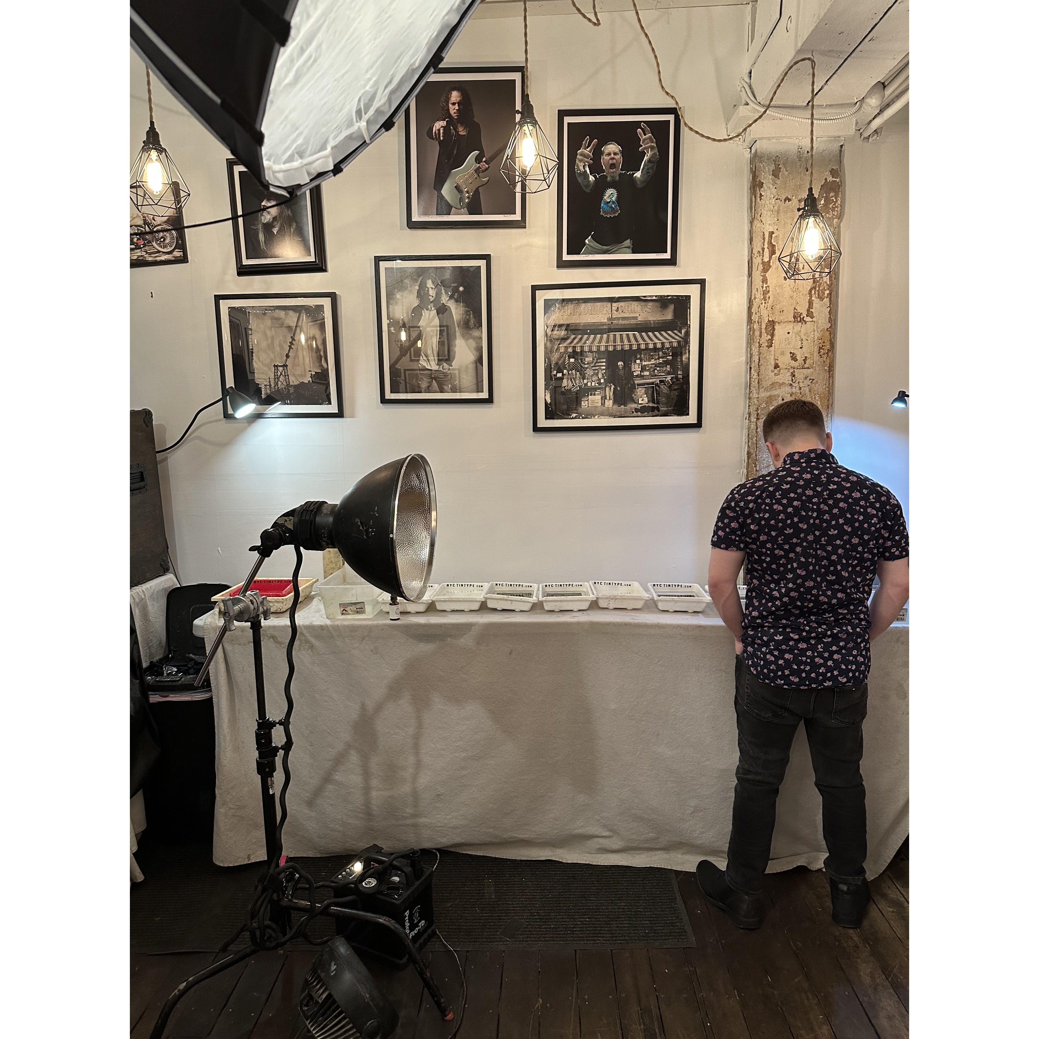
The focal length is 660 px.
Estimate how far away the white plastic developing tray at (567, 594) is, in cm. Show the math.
Opposite edges: (541, 597), (594, 595)
Actual span ~ 20.2 cm
Apparent span = sqrt((594 - 541)**2 + (597 - 595)**2) = 53 px
Distance from the camera = focal length * actual span / apparent span = 660 * 20.2 / 53 = 251.5 cm
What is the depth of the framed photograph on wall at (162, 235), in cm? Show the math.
Opposite edges: (131, 203), (131, 268)
Actual span ~ 29.3 cm
Apparent span = 268 - 203 = 65 px
Distance from the camera = focal length * actual span / apparent span = 660 * 29.3 / 65 = 297.5 cm
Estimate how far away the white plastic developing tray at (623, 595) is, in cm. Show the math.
Opposite edges: (595, 594), (649, 595)
Actual span ~ 20.1 cm
Apparent span = sqrt((649 - 595)**2 + (595 - 594)**2) = 54 px
Distance from the camera = focal length * actual span / apparent span = 660 * 20.1 / 54 = 245.7 cm
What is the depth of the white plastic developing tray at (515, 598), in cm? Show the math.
Opposite edges: (485, 594), (538, 597)
Actual span ~ 20.1 cm
Apparent span = sqrt((538 - 485)**2 + (597 - 594)**2) = 53 px
Distance from the camera = focal length * actual span / apparent span = 660 * 20.1 / 53 = 250.3 cm
